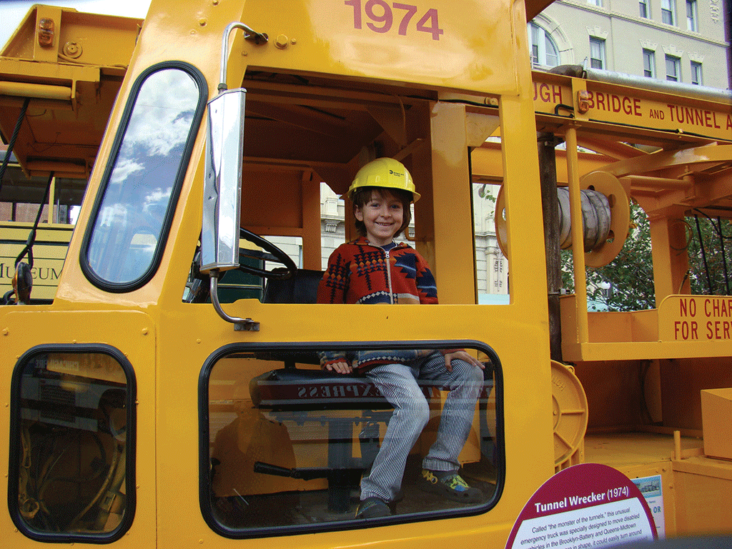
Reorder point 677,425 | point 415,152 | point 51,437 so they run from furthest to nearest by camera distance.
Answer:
1. point 677,425
2. point 415,152
3. point 51,437

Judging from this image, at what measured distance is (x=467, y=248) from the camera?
2445 millimetres

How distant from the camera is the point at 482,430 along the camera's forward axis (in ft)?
6.25

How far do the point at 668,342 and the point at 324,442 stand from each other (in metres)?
1.93

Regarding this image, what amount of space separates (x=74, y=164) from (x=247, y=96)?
117 cm

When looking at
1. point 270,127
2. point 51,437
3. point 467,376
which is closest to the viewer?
point 51,437

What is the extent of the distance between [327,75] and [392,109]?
2.00ft

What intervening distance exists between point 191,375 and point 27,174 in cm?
190

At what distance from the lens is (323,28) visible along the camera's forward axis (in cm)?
181

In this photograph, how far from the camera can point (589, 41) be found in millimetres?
22375

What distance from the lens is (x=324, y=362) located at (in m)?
1.78

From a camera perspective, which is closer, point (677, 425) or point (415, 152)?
point (415, 152)

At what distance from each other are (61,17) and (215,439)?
4.93ft

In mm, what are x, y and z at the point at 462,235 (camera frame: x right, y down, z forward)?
(395, -160, 2424)

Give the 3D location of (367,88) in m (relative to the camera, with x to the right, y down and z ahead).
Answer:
(0.00, -0.70, 2.22)

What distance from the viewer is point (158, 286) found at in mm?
1595

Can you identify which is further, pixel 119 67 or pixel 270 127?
pixel 270 127

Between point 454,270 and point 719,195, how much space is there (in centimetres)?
253

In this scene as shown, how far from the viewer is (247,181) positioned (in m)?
3.56

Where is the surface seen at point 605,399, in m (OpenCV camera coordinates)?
(1.51, 0.79, 3.74)

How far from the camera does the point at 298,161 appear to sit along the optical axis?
10.8 ft

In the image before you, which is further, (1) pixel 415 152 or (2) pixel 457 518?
(1) pixel 415 152

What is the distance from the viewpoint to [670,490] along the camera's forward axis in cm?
264
